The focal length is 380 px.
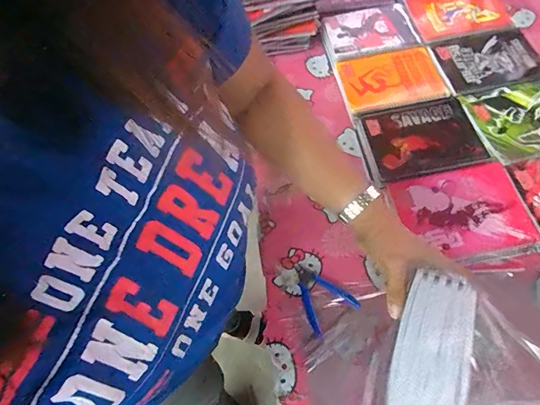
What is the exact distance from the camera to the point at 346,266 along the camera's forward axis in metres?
0.65

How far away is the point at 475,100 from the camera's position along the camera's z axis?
0.73 metres

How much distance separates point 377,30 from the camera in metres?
0.87

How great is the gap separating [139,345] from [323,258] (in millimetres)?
451

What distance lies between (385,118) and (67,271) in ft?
2.18

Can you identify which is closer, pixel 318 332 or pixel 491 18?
pixel 318 332

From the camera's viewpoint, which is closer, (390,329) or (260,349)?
(390,329)

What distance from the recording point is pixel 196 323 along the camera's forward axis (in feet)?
0.96

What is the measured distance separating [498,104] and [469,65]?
11.5cm

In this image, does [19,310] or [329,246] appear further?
[329,246]

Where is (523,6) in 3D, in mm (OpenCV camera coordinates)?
(612, -474, 911)

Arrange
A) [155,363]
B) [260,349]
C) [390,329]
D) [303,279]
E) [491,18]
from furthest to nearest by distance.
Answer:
[260,349], [491,18], [303,279], [390,329], [155,363]

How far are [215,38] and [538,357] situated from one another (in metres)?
0.36

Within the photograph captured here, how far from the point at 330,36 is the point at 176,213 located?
2.443 ft

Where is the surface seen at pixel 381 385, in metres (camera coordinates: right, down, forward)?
(0.163, 0.268, 0.553)

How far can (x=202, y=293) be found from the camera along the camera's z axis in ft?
0.95

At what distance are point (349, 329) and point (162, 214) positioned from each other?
1.430 ft

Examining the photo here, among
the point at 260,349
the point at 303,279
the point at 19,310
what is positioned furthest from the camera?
the point at 260,349

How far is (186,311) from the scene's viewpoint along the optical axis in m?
0.28

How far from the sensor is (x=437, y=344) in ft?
1.15

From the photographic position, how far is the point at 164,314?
10.18 inches

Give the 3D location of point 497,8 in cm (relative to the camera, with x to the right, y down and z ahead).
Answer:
(53.3, -45.6, 88.6)

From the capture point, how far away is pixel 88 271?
224mm
